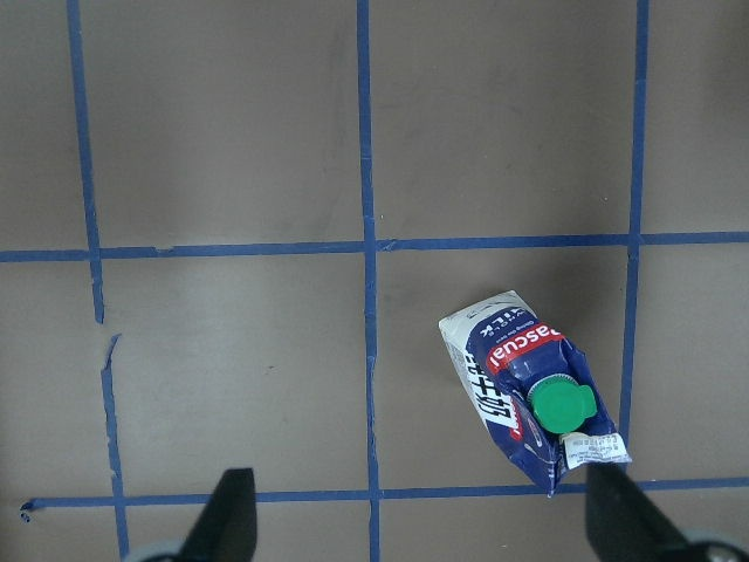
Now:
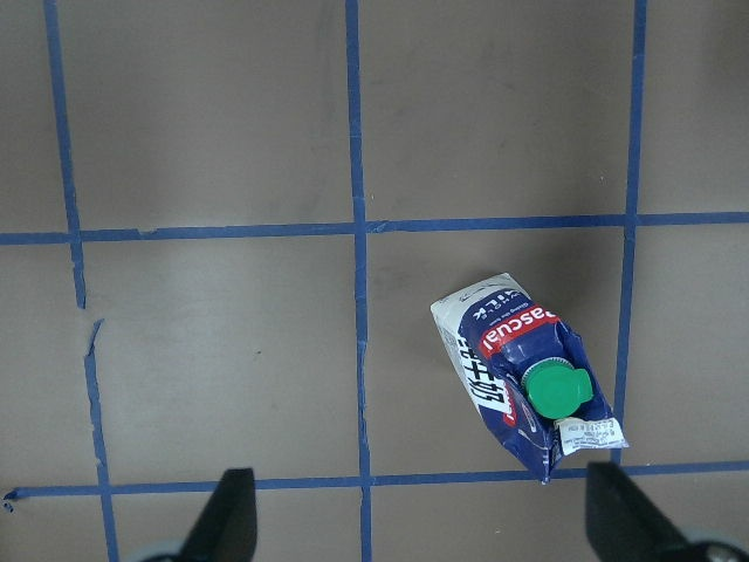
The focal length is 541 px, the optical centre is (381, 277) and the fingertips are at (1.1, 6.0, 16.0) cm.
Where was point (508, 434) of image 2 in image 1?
[515, 449]
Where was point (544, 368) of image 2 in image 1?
[549, 384]
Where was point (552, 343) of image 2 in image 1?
[557, 360]
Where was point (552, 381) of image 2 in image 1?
[558, 397]
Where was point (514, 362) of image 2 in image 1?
[520, 378]
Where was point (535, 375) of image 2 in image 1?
[540, 391]
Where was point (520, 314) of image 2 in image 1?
[526, 331]
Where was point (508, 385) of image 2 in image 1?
[514, 401]
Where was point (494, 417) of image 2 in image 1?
[501, 432]
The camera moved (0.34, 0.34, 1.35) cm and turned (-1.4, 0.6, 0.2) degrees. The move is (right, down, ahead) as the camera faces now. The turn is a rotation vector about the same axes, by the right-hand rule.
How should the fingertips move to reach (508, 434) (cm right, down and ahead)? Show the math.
Same point in image 1: (515, 449)
Lens distortion: small
Without the rotation = (515, 449) rotated by (1.4, -0.6, -0.2) degrees = (509, 434)
Shift in x = 509 - 508 = 1 px, too small to triangulate
Depth by eye ≈ 35.0 cm
Right of the camera = (x - centre x) * depth / focal length = (508 - 381) * 35.0 / 541 = 8.2 cm
Down from the camera = (y - centre y) * depth / focal length = (434 - 277) * 35.0 / 541 = 10.2 cm
From the fingertips = (right, down, depth) - fingertips = (8.2, 10.2, 35.0) - (1.1, 6.0, 16.0) = (7.1, 4.2, 19.0) cm
Between the fingers? no
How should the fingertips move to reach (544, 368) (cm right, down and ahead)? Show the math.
Same point in image 1: (549, 384)
Lens distortion: small
Without the rotation = (549, 384) rotated by (1.4, -0.6, -0.2) degrees = (542, 369)
Shift in x = 542 - 544 = -2 px, too small to triangulate
Depth by eye ≈ 30.5 cm
Right of the camera = (x - centre x) * depth / focal length = (544 - 381) * 30.5 / 541 = 9.2 cm
Down from the camera = (y - centre y) * depth / focal length = (368 - 277) * 30.5 / 541 = 5.1 cm
From the fingertips = (right, down, depth) - fingertips = (9.2, 5.1, 30.5) - (1.1, 6.0, 16.0) = (8.1, -0.9, 14.5) cm
Between the fingers? no
